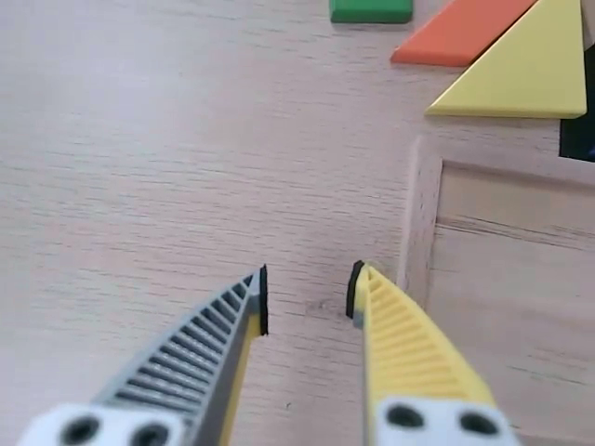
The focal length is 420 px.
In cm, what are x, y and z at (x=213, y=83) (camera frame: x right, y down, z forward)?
(-3.1, -5.6, 17.7)

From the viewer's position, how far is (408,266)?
0.559ft

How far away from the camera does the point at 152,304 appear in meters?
0.17

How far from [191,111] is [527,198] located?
5.69 inches

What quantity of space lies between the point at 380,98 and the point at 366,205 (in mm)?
47

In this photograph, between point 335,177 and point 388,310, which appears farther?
point 335,177

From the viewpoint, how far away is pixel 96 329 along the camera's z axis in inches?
6.41

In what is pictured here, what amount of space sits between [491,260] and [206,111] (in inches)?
5.18

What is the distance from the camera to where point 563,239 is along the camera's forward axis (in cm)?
17.6

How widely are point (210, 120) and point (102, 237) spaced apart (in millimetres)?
64

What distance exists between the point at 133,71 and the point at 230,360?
13.3 cm

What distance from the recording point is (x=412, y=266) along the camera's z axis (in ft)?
0.56

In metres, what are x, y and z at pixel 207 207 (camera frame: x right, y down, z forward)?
(-0.032, -0.004, 0.171)

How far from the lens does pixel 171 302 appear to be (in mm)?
165

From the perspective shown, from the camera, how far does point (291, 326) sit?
16.7 cm

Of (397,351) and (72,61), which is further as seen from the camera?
(72,61)

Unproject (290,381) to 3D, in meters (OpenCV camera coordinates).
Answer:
(0.001, 0.063, 0.164)

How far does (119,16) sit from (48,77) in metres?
0.04

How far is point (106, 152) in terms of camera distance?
0.17 metres

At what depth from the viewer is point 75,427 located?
7.1 centimetres
